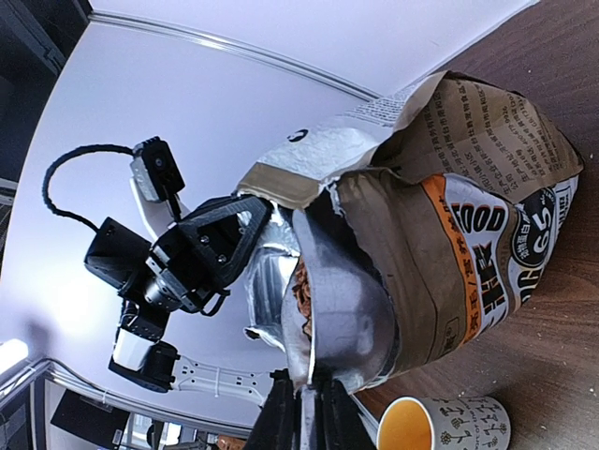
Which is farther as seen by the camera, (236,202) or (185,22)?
(185,22)

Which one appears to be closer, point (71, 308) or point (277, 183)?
point (277, 183)

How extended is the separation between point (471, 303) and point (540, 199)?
0.118 m

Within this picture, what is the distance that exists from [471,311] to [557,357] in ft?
0.620

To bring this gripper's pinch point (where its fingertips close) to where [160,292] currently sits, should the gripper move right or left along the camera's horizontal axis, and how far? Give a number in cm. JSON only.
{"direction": "left", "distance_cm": 14.9}

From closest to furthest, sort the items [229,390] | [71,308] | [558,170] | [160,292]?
[558,170] → [160,292] → [229,390] → [71,308]

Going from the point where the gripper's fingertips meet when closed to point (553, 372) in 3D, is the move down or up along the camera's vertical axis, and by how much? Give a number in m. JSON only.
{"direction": "down", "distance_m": 0.089}

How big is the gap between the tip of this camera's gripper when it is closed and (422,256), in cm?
8.3

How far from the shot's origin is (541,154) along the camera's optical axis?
20.5 cm

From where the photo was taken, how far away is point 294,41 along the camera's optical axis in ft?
2.359

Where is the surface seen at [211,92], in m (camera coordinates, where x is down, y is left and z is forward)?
(-0.345, 0.246, 0.767)

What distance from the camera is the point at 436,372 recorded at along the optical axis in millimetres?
376

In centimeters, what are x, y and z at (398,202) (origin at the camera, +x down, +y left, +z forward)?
(-1.0, -4.5, 14.8)

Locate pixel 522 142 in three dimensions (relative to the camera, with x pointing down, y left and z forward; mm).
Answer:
(-64, -175, 208)

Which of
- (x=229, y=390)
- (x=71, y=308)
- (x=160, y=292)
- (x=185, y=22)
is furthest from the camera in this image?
(x=185, y=22)

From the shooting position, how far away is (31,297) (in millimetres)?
618

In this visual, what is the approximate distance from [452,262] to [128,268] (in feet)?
0.943

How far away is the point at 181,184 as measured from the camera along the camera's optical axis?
267 millimetres

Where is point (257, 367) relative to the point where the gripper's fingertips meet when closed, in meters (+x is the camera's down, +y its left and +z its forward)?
(0.324, 0.124, 0.682)

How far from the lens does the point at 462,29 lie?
489mm

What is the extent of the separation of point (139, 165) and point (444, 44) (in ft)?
2.063

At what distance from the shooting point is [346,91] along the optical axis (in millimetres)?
859

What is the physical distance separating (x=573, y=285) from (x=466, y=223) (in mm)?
195

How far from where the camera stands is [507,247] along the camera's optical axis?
17.9cm

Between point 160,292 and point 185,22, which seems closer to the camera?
point 160,292

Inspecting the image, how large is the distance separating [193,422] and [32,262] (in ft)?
2.018

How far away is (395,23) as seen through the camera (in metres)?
0.550
